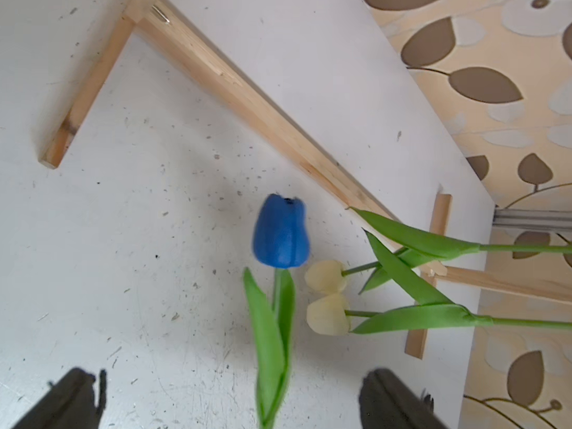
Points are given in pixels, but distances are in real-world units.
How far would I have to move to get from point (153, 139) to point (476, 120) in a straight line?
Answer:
~629 mm
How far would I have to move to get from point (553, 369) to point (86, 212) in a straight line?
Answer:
~924 mm
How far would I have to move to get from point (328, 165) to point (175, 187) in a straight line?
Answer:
~181 mm
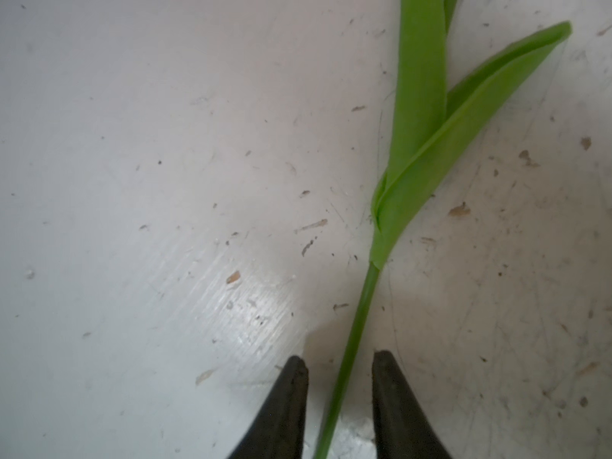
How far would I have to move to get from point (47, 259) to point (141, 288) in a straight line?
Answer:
~40 mm
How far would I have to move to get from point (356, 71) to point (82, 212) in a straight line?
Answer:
~122 mm
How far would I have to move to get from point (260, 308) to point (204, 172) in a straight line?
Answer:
~55 mm
